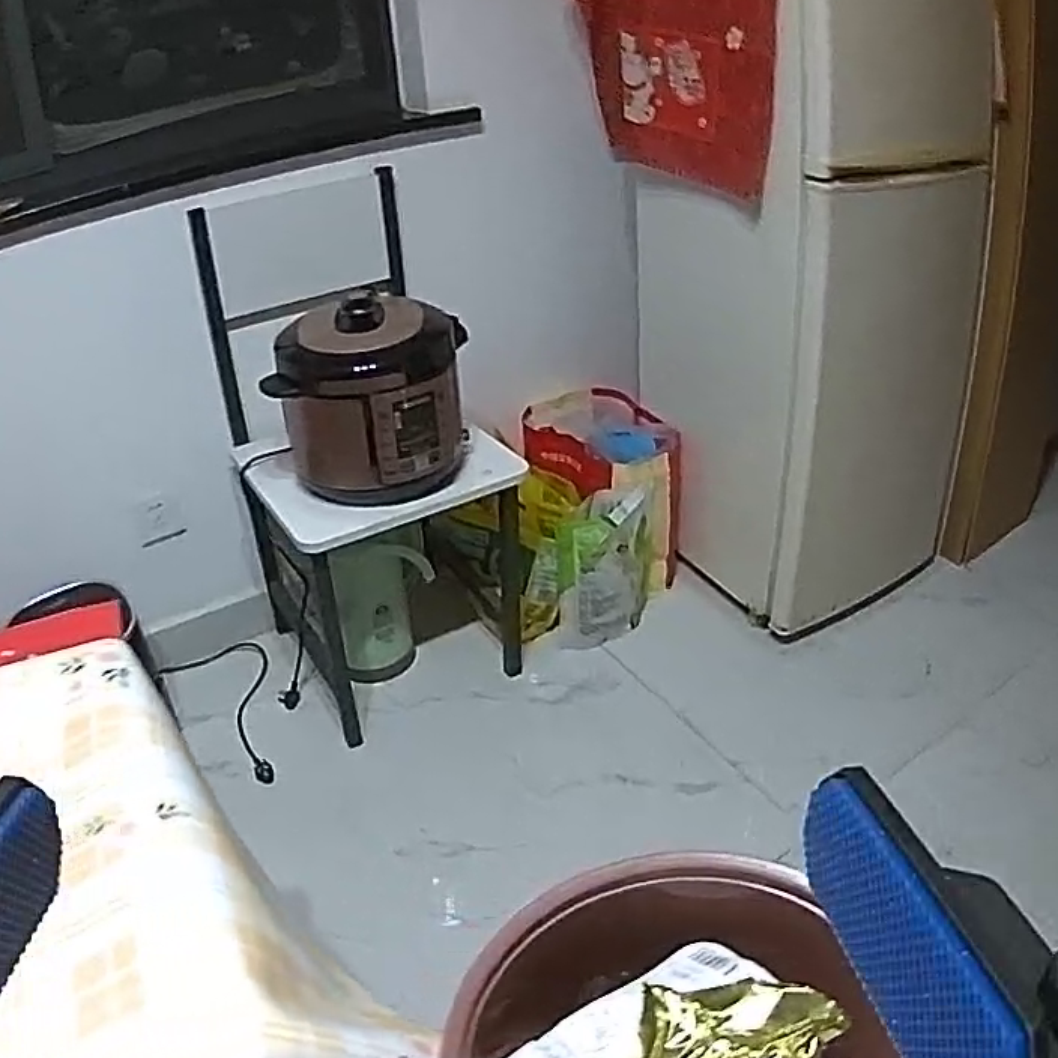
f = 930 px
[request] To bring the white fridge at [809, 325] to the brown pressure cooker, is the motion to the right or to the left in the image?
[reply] Left
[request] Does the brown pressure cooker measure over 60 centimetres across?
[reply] Nope
